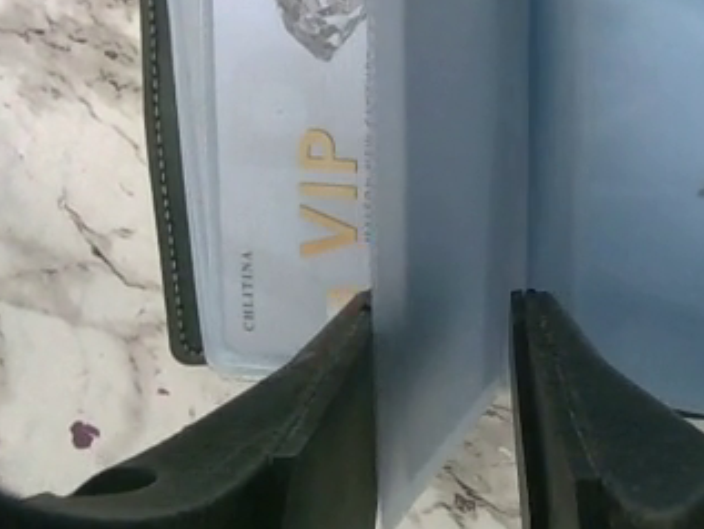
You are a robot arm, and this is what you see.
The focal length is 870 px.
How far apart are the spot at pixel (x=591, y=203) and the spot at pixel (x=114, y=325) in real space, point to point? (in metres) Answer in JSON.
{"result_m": 0.130}
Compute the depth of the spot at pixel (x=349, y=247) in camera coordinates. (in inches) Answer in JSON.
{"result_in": 7.1}
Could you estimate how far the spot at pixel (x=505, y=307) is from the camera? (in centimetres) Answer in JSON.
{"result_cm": 16.4}
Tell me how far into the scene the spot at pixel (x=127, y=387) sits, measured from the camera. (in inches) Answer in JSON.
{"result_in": 9.3}
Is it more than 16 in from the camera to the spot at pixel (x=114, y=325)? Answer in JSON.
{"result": false}
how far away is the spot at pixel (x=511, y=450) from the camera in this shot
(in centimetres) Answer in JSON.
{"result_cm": 20.0}
